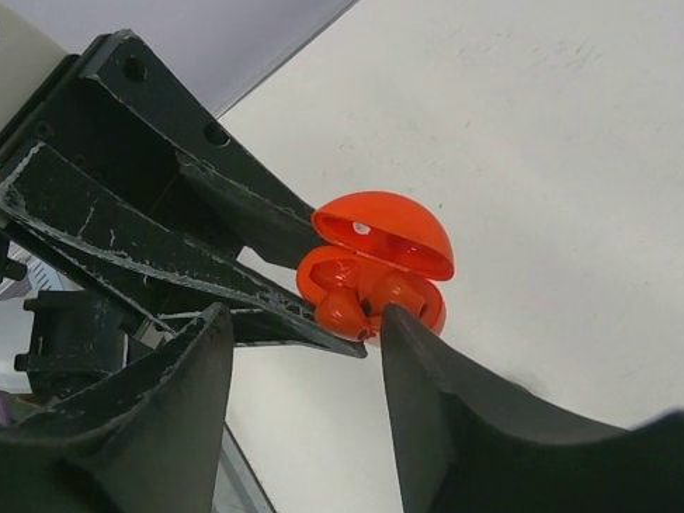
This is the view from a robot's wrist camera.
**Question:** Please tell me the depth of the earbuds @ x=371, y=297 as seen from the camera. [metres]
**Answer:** Roughly 0.168m from the viewpoint.

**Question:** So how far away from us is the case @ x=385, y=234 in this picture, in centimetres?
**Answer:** About 17.0cm.

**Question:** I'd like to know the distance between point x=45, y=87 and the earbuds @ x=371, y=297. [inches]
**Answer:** Close to 4.9in.

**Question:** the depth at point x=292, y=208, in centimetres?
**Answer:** I'd estimate 18.5cm.

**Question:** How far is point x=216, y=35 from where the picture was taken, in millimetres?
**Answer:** Its depth is about 676mm.

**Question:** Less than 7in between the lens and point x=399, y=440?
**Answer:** yes

